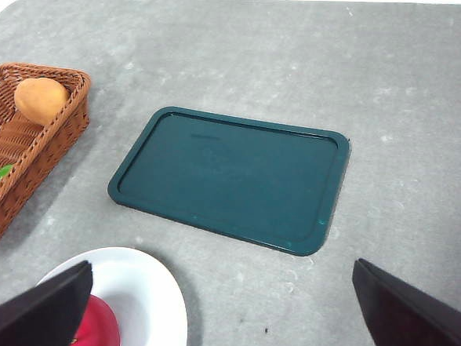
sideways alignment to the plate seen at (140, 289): 8.4 cm to the left
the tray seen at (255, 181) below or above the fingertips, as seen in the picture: above
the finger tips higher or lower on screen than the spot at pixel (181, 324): higher
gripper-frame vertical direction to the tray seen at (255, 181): down
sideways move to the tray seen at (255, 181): 3.9 cm to the right
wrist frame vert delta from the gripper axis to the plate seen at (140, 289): 15.8 cm down
